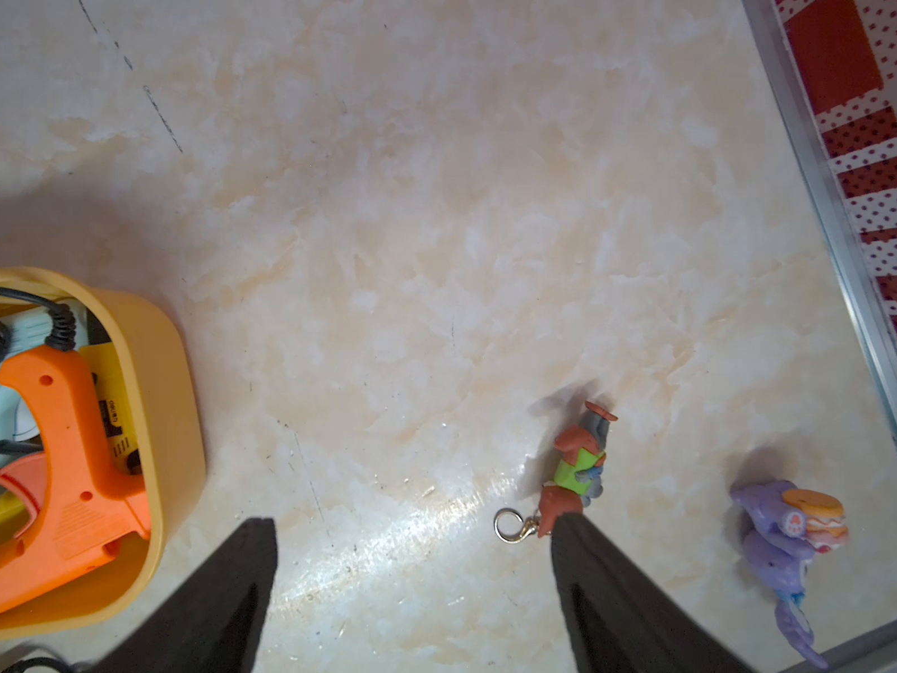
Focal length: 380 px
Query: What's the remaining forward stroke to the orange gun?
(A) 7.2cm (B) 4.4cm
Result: A
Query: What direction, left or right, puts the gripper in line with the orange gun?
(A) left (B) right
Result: A
